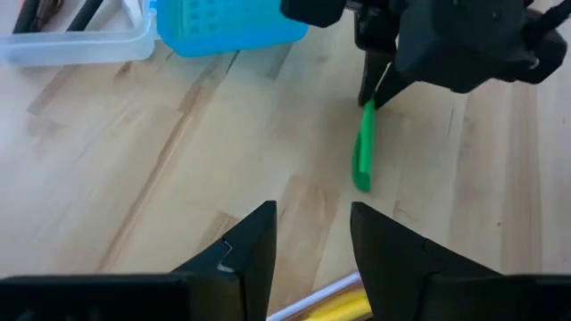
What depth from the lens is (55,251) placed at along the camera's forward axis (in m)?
0.20

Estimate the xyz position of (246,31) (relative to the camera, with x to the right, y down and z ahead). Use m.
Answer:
(-0.037, -0.117, 0.255)

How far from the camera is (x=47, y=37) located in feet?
0.76

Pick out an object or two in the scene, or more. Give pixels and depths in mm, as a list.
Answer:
- yellow pencil (336, 301): 201 mm

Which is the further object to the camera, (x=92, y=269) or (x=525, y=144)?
(x=525, y=144)

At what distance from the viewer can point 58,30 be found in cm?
26.8

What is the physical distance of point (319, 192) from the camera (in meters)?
0.23

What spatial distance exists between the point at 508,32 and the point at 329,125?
145mm

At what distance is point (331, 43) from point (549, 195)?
0.24 meters

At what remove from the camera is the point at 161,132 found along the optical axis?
9.33 inches

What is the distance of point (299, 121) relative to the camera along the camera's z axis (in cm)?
25.4

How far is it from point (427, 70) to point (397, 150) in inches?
4.73

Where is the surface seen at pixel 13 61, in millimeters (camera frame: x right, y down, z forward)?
(-229, -85, 239)

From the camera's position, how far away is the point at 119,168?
0.732 ft

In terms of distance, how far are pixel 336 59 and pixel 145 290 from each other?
28.5 cm

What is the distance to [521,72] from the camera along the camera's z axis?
141mm
